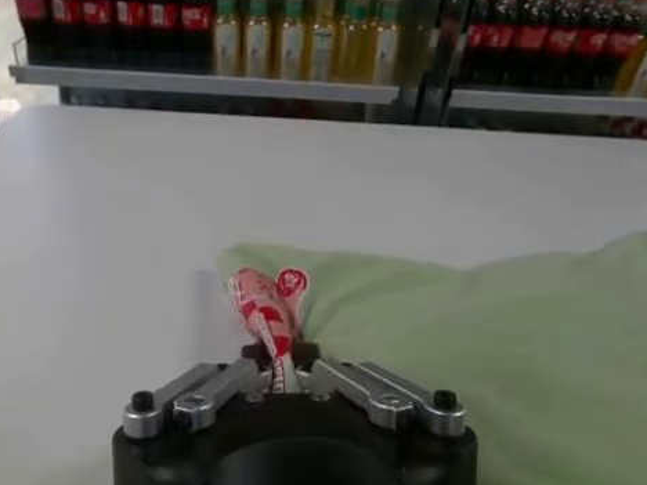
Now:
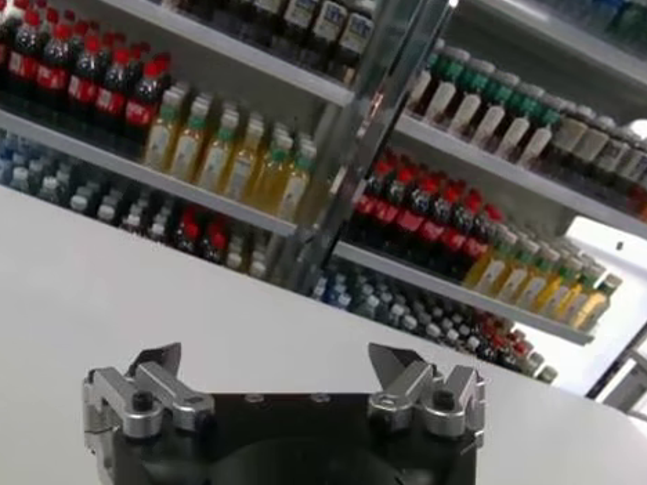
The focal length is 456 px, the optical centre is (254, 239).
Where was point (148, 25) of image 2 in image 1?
out of view
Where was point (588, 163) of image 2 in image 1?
out of view
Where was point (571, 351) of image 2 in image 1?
out of view
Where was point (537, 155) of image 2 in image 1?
out of view
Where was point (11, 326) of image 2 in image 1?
[191, 218]
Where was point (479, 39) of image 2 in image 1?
out of view
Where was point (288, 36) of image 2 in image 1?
out of view
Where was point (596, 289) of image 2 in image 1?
out of view
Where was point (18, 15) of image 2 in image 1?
out of view
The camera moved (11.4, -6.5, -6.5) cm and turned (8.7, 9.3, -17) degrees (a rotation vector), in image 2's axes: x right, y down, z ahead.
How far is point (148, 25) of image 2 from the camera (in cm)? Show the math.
In image 1: out of view, so can't triangulate
Depth ~ 127.3 cm
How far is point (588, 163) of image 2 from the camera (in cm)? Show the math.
In image 1: out of view, so can't triangulate
Depth ~ 121.6 cm
